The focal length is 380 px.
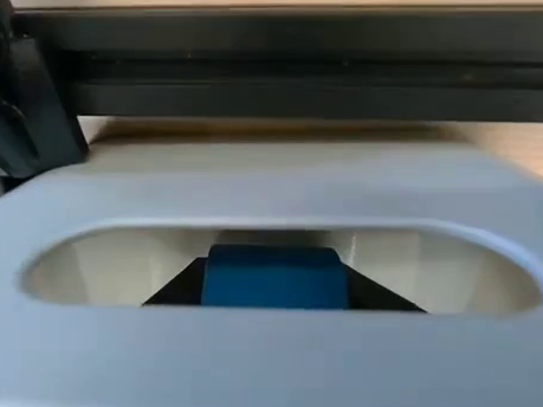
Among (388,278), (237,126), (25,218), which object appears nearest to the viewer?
(25,218)

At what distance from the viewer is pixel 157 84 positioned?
2.90 inches

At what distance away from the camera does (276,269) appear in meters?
0.083

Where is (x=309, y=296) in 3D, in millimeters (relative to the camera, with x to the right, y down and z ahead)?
(7, 19, 79)

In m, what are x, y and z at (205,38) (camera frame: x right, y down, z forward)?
(-0.012, -0.031, 0.071)

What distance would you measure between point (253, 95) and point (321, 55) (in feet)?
0.049

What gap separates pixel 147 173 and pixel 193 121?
0.026 m

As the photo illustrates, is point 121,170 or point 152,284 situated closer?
point 121,170

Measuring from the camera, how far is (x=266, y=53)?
0.243 feet

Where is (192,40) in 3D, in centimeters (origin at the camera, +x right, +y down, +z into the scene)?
(-1.5, -3.1, 7.1)

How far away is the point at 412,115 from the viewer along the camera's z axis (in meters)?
0.081

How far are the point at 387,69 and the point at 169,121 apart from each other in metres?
0.049

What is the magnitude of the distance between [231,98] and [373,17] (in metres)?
0.030

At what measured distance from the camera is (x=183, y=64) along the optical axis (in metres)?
0.075

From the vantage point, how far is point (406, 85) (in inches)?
3.06

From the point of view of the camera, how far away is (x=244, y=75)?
75 millimetres

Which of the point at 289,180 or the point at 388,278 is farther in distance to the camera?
the point at 388,278

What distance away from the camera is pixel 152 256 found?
0.105 m

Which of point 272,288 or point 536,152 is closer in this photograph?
point 272,288

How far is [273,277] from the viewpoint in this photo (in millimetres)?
82

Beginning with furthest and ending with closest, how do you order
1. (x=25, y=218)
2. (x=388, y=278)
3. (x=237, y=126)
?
(x=388, y=278) > (x=237, y=126) > (x=25, y=218)

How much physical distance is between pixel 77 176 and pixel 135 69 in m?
0.024

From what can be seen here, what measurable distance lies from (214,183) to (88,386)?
0.038 meters
